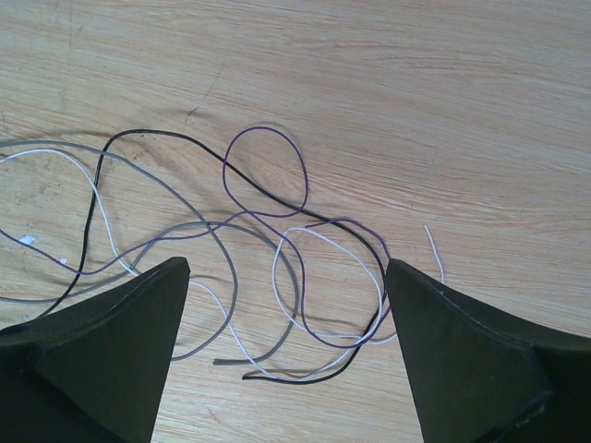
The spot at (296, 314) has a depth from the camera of 12 in.
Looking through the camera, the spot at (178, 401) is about 11 in away.
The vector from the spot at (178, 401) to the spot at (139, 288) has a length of 9 in.
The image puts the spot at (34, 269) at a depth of 11 in.
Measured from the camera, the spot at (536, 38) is 12 in away.
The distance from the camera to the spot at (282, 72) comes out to 12 in.
